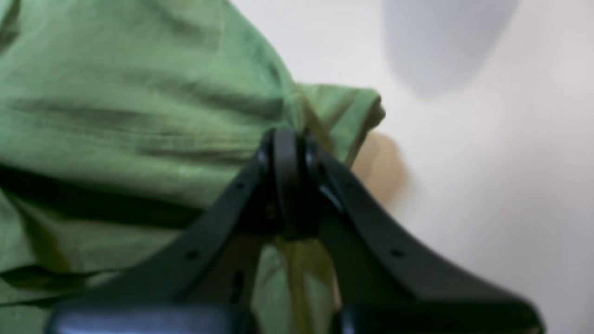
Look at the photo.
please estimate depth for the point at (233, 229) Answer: about 6.6 cm
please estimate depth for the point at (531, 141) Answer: about 17.6 cm
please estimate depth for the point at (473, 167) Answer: about 16.8 cm
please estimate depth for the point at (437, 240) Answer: about 15.8 cm
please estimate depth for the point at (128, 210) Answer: about 13.3 cm
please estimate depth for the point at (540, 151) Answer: about 17.5 cm
